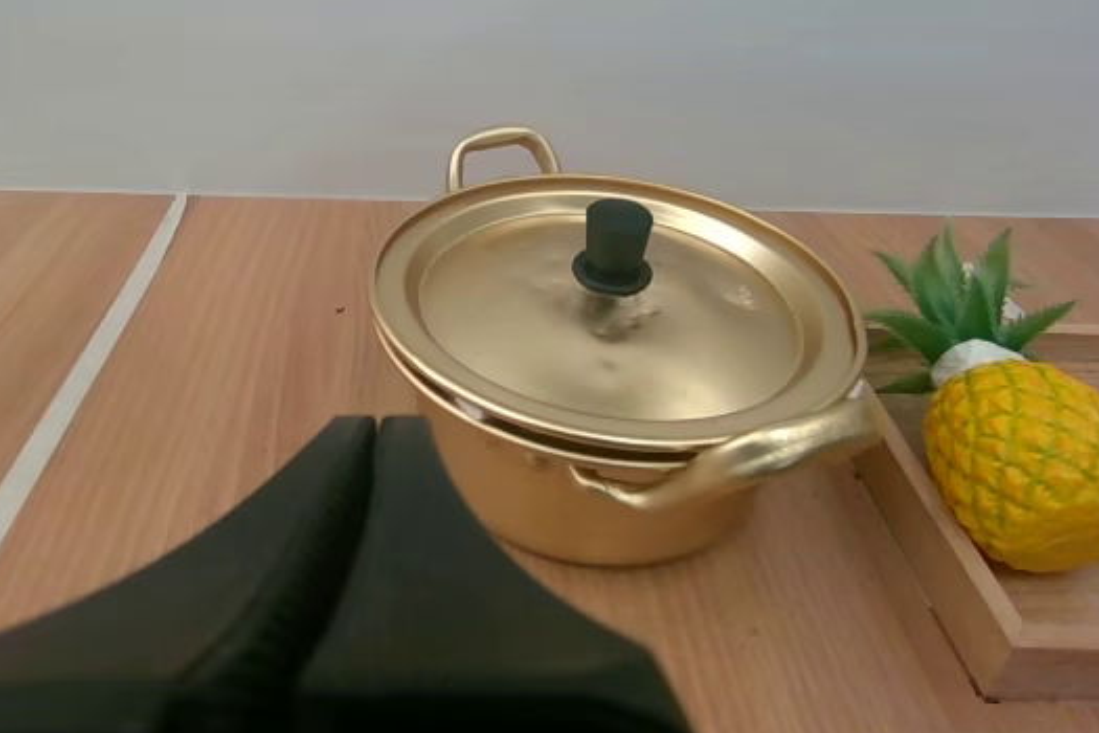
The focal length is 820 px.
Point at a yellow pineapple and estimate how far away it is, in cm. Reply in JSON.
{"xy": [1022, 438], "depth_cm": 24.6}
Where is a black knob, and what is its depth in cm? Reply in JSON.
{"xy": [608, 267], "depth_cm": 27.7}
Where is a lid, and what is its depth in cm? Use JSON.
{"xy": [528, 294], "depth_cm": 27.9}
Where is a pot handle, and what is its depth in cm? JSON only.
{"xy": [509, 135], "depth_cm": 36.2}
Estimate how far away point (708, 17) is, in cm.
44.0
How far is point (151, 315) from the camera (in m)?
0.39
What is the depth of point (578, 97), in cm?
46.4
